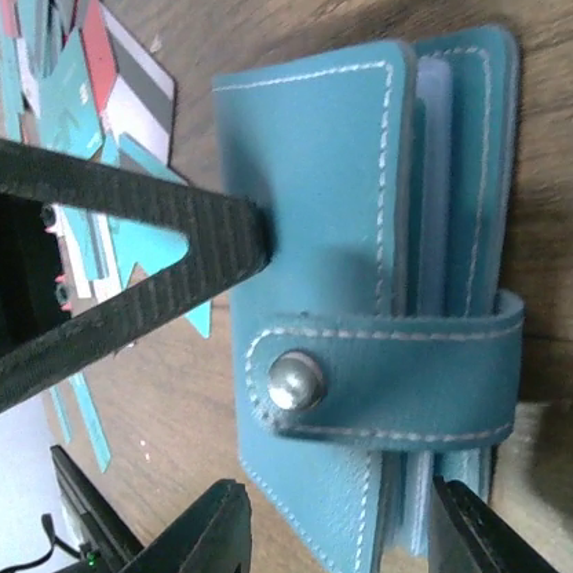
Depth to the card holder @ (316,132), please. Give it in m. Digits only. 0.095
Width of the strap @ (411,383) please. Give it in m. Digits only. 0.021
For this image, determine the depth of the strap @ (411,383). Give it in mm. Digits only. 81
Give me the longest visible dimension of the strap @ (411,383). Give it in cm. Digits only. 4.4
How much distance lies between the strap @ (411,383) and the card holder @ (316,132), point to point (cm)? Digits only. 4.8
